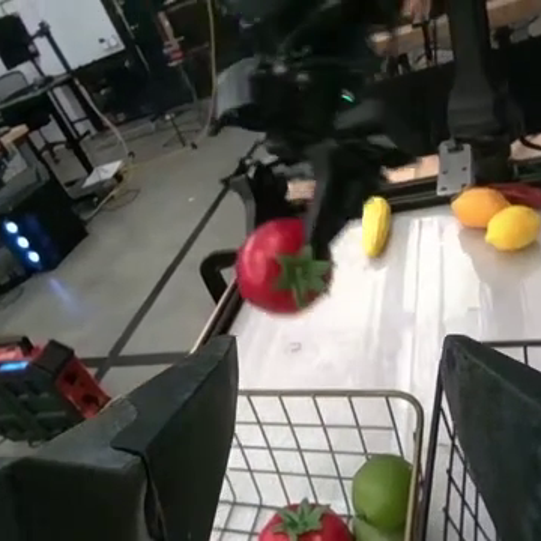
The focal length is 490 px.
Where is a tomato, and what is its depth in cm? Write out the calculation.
Location: (278, 266)
Opposite edges: (254, 232), (304, 307)
Size in pixels = sqrt((304 - 254)^2 + (307 - 232)^2) = 90 px
True size ≈ 6.3 cm
Distance from the camera = focal length * true size / size in pixels = 490 * 6.3 / 90 = 34.3 cm
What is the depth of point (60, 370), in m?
1.73
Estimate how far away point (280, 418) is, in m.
0.53
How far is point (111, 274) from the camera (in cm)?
305.7
